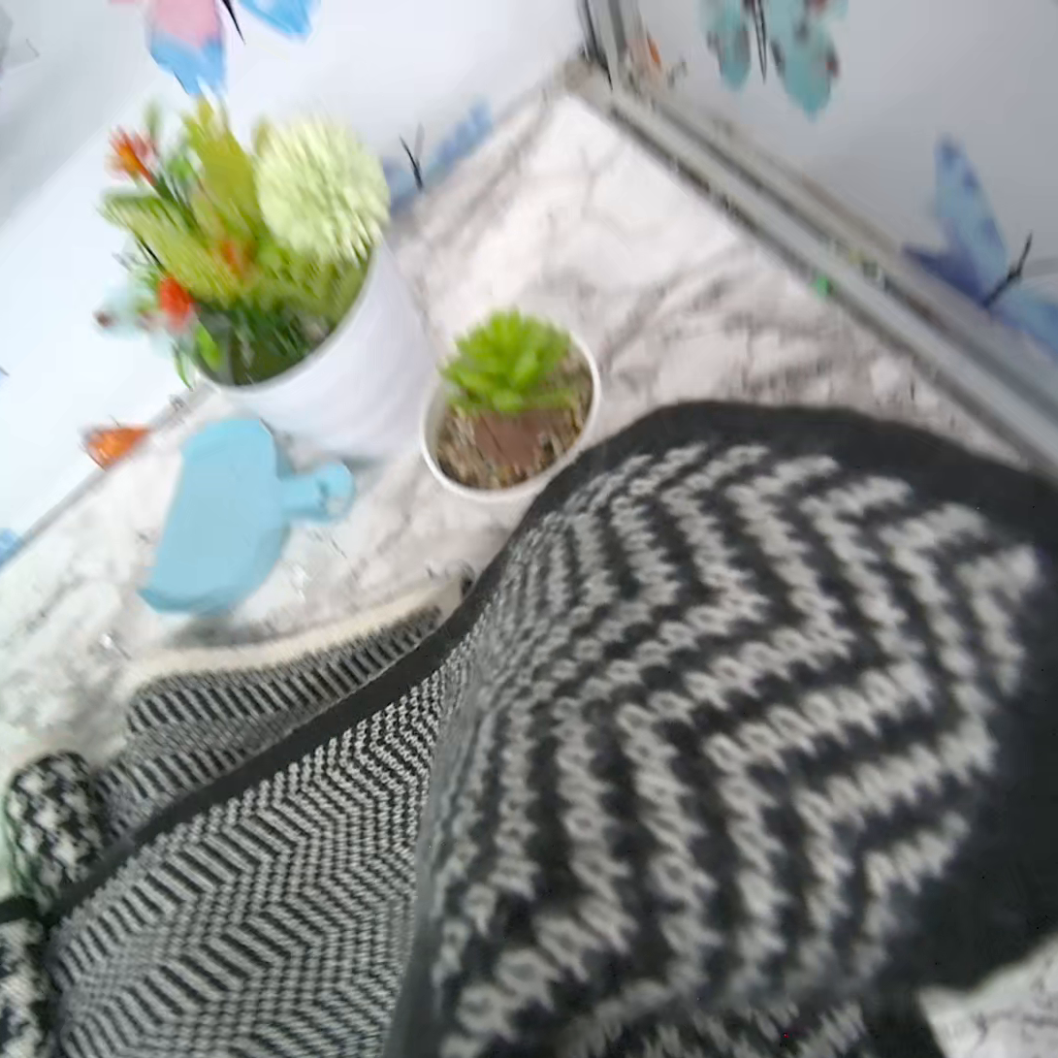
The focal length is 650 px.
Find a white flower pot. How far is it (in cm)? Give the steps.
Pixel: (344, 401)
Edge pixels: (289, 435), (424, 322)
Size in pixels = √((424 − 289)² + (435 − 322)²) = 176 px
Physical size ≈ 10.4 cm
Depth = focal length × physical size ÷ size in pixels = 650 × 10.4 ÷ 176 = 38.4 cm
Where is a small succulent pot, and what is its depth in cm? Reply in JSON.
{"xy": [506, 426], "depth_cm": 31.7}
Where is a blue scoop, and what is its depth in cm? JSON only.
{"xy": [235, 498], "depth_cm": 49.1}
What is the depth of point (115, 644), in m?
0.50
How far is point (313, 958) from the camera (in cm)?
29.1
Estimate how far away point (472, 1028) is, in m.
0.07
